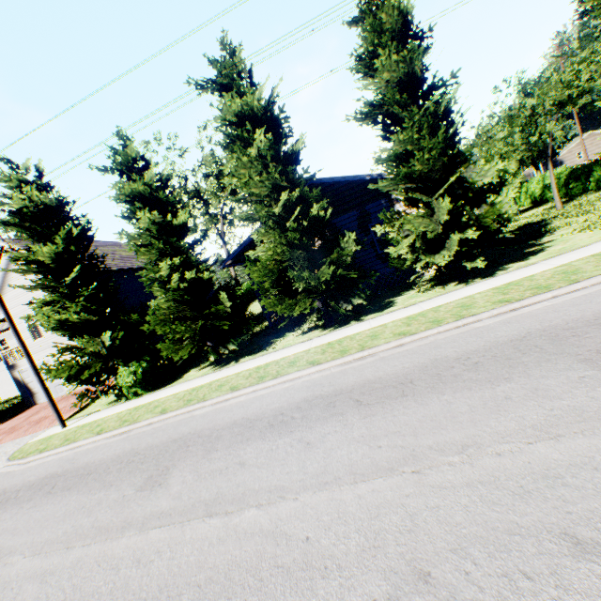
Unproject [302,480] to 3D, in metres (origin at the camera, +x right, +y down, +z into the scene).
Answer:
(0.03, 2.59, 4.34)

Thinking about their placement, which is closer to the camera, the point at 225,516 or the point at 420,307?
the point at 225,516

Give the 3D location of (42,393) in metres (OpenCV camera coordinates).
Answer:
(-19.03, 6.90, 22.19)

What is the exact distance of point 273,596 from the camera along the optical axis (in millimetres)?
2916

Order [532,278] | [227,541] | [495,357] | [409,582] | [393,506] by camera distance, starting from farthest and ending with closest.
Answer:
1. [532,278]
2. [495,357]
3. [227,541]
4. [393,506]
5. [409,582]

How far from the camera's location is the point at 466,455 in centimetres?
365

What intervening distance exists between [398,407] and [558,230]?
14.5 m

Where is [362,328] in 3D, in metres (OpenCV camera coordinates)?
(2.16, 0.96, 10.38)

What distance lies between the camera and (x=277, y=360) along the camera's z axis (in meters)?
10.6

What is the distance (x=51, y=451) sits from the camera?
10445mm

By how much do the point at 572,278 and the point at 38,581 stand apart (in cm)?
1202

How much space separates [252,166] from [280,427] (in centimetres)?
919

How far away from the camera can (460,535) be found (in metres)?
2.80

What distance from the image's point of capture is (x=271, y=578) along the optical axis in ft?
10.2

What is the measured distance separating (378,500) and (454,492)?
2.73 feet

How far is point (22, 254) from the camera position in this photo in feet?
44.3

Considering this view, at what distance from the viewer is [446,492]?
3281 millimetres

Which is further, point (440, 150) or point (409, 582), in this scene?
point (440, 150)

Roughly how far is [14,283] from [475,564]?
28263 millimetres

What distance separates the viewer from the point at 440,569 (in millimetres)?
2598

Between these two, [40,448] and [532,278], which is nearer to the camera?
[532,278]

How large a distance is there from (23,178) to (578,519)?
20.9 m

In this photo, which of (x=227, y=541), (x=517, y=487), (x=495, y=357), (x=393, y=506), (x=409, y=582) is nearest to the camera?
(x=409, y=582)
